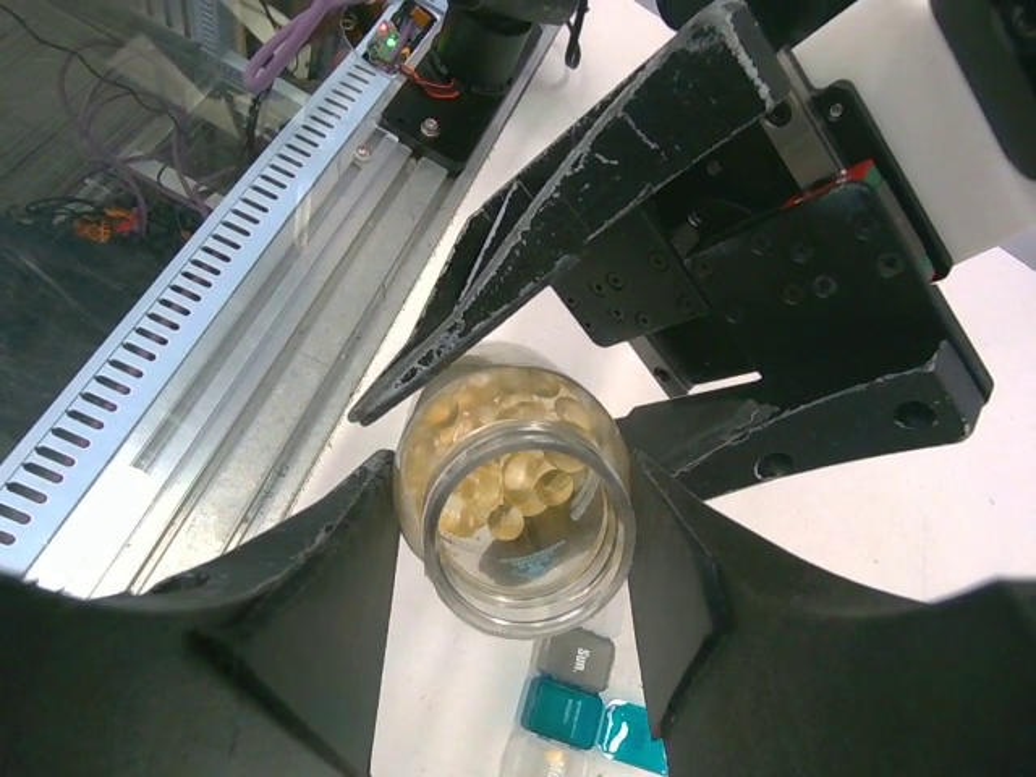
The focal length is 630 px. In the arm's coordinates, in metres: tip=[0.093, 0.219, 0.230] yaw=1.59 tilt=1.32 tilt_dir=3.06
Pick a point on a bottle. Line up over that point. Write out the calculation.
Bottle: at (512, 462)
Spot straight below the gripper: (514, 467)
Error right in the picture ≈ -0.013 m
Error up in the picture ≈ -0.012 m
Picture right, in the arm's axes = (cos(yaw), sin(yaw)) = (cos(1.59), sin(1.59)) = (-0.019, 1.000)
Picture up, in the arm's axes = (-sin(yaw), cos(yaw)) = (-1.000, -0.019)
Move = error right × picture right + error up × picture up = -0.013 × (-0.019, 1.000) + (-0.012) × (-1.000, -0.019) = (0.012, -0.013) m
Goal = tip + move = (0.093, 0.219) + (0.012, -0.013) = (0.105, 0.206) m
Length of the move = √(0.012² + (-0.013)²) = 0.018 m
Lined up before moving (within 0.02 m)? 0.018 < 0.02, so yes
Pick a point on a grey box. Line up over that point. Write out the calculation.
Grey box: at (577, 656)
Spot straight below the gripper: (514, 467)
Error right in the picture ≈ 0.109 m
Error up in the picture ≈ -0.037 m
Picture right, in the arm's axes = (cos(yaw), sin(yaw)) = (cos(1.59), sin(1.59)) = (-0.019, 1.000)
Picture up, in the arm's axes = (-sin(yaw), cos(yaw)) = (-1.000, -0.019)
Move = error right × picture right + error up × picture up = 0.109 × (-0.019, 1.000) + (-0.037) × (-1.000, -0.019) = (0.035, 0.110) m
Goal = tip + move = (0.093, 0.219) + (0.035, 0.110) = (0.128, 0.329) m
Length of the move = √(0.035² + 0.110²) = 0.115 m
Lined up before moving (within 0.02 m)? 0.115 ≥ 0.02, so no
